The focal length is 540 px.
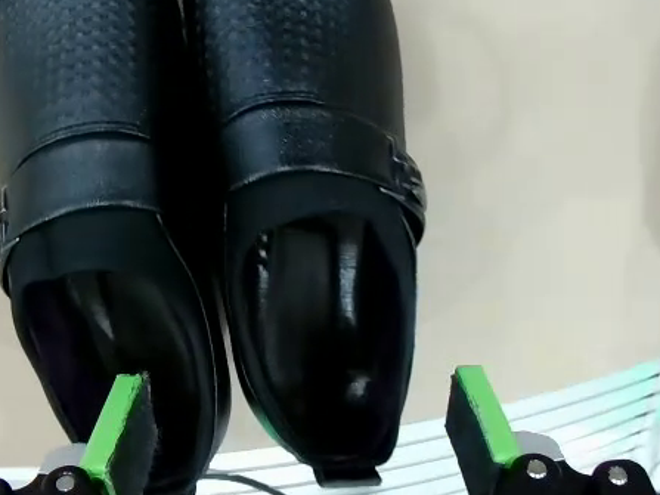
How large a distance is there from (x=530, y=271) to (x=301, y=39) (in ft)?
0.645

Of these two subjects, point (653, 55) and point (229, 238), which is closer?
point (229, 238)

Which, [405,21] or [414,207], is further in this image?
[405,21]

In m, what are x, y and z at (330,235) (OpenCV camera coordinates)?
(0.000, -0.003, 0.155)

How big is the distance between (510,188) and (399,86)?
10.7 centimetres

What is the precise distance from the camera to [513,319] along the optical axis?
303 mm

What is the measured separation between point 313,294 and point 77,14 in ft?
0.394

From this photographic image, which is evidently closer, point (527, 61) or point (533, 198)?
point (527, 61)

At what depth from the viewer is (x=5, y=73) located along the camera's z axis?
0.510 feet

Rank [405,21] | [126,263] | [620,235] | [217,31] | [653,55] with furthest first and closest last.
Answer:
[620,235]
[653,55]
[405,21]
[217,31]
[126,263]

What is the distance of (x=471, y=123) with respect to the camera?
0.256 m

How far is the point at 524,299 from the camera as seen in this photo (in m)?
0.300

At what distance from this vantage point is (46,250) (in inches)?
5.44

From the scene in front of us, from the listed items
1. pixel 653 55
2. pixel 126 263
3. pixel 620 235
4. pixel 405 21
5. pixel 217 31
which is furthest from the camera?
pixel 620 235

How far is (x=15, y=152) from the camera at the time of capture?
15.2cm

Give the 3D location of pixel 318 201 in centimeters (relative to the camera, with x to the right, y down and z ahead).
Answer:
(-0.3, -1.3, 15.0)

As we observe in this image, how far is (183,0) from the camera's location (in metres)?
0.175

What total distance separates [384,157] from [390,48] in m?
0.054

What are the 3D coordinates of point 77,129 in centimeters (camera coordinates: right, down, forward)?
(-7.6, -3.5, 14.6)

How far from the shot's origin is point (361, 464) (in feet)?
0.603

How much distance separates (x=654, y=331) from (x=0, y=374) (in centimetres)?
42.5

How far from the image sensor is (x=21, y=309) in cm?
14.6

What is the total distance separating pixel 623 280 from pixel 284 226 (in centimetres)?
26.5
